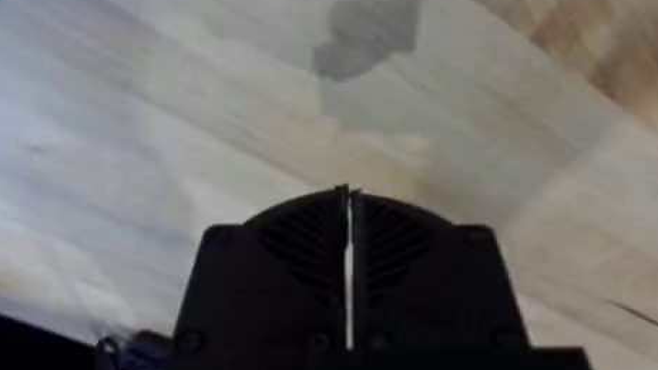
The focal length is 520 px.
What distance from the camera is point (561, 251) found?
306 millimetres

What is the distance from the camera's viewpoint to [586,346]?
0.38 metres

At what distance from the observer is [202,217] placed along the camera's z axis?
322 millimetres

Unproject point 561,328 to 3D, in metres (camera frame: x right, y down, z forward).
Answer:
(0.164, 0.101, 0.368)

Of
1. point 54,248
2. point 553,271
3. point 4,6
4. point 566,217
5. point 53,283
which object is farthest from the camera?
point 53,283

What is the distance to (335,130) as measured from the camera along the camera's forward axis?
0.842 feet

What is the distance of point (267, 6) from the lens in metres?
0.21

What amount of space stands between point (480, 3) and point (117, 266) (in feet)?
0.99

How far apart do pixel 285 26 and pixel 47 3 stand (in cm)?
10.3

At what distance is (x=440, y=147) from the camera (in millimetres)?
257

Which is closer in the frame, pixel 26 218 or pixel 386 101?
pixel 386 101

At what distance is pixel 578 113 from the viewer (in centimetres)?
23.2

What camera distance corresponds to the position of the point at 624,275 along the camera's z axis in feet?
1.04

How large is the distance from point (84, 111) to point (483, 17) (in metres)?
0.20

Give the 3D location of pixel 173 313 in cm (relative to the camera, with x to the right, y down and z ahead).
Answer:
(-12.2, 10.1, 42.0)

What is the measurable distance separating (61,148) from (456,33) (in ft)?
0.72

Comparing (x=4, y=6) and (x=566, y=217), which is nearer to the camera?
(x=4, y=6)

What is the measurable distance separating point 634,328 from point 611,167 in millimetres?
166

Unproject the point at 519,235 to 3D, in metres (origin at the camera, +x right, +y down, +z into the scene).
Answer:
(0.110, 0.029, 0.299)

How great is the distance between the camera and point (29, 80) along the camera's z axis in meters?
0.26

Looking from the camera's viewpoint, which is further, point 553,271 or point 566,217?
point 553,271

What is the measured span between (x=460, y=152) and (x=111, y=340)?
361 millimetres

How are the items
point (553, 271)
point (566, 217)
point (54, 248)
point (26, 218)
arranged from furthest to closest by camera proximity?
point (54, 248) → point (26, 218) → point (553, 271) → point (566, 217)
